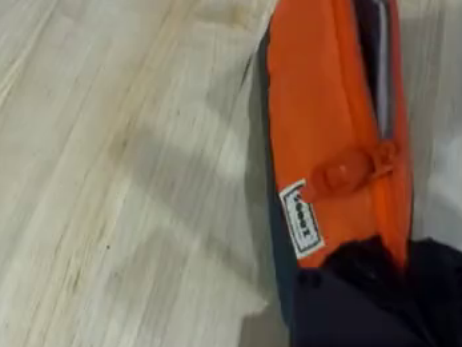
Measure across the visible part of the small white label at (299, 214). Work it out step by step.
True size ≈ 3.1 cm
Edge pixels: (291, 186), (311, 253)
Size in pixels = √((311 − 291)² + (253 − 186)²) = 70 px
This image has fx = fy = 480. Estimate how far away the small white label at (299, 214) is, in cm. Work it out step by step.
Distance from the camera = focal length × true size ÷ size in pixels = 480 × 3.1 ÷ 70 = 21.3 cm
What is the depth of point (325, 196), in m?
0.207
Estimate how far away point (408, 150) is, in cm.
20.5
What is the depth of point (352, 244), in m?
0.183
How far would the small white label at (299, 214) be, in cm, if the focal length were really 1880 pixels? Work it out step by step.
Distance from the camera = focal length × true size ÷ size in pixels = 1880 × 3.1 ÷ 70 = 83.3 cm
